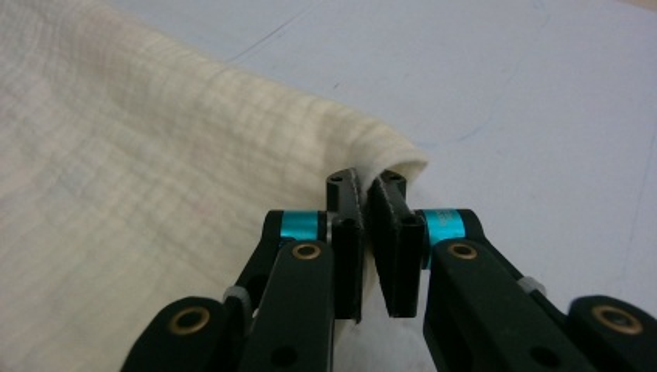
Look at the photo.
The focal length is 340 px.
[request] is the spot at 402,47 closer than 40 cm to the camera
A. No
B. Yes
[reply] B.
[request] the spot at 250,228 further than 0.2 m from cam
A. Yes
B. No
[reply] B.
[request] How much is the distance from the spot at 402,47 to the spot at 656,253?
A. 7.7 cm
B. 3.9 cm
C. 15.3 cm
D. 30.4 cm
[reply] C.
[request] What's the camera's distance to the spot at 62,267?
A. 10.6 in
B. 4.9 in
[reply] B.
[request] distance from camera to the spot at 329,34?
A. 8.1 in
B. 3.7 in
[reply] A.
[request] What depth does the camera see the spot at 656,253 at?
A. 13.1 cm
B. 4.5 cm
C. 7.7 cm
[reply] A.
